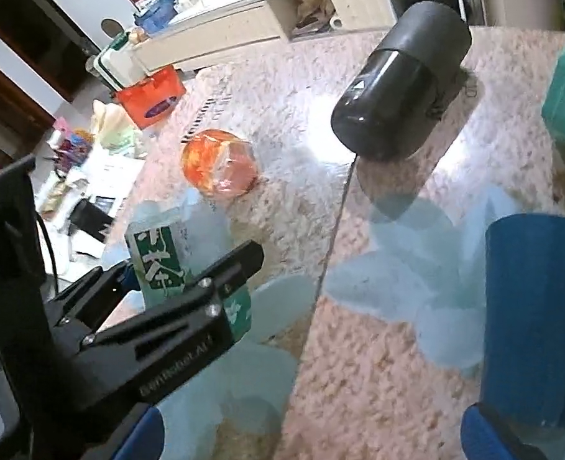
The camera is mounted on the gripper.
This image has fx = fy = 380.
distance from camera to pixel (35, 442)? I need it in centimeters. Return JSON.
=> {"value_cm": 10.4}
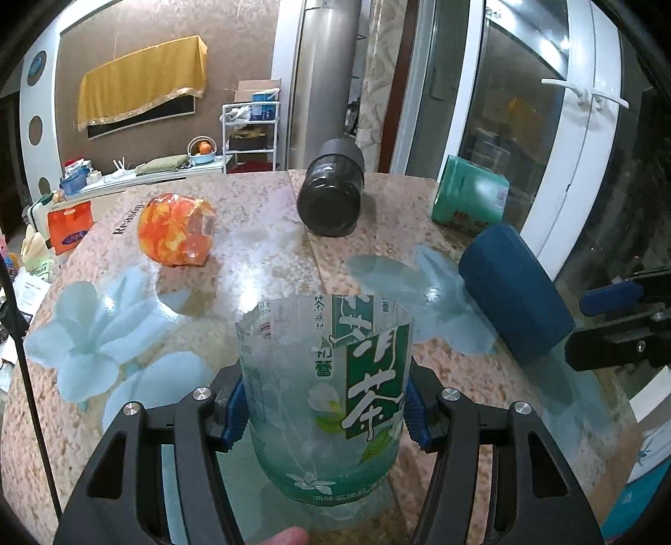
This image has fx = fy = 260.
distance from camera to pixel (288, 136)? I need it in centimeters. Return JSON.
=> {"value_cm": 138.5}
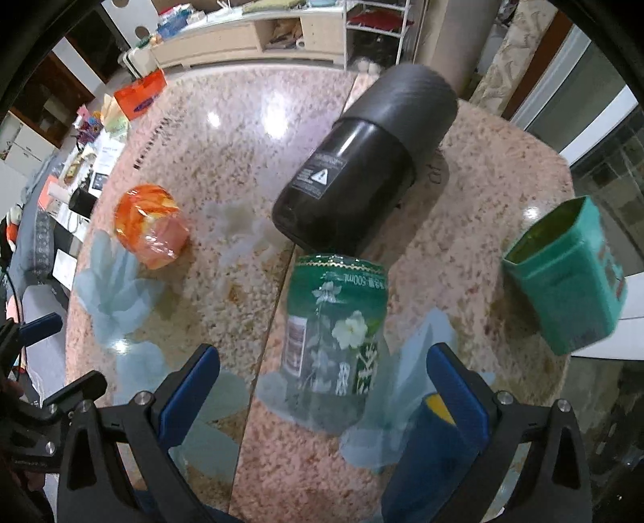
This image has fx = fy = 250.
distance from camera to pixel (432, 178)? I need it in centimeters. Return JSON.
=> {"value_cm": 19.2}
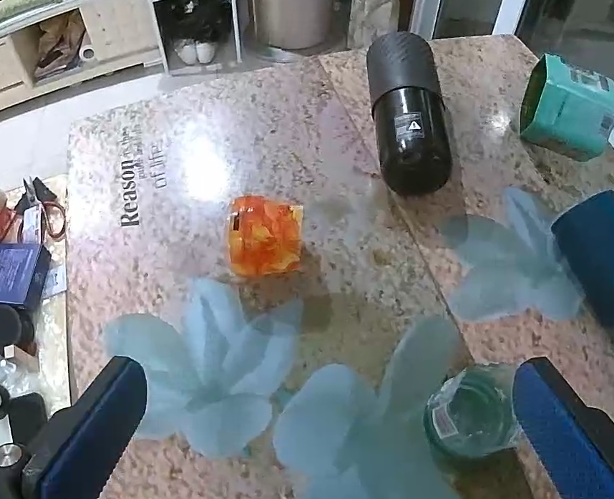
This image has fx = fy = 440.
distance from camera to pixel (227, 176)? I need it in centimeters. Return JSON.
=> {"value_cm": 42.6}
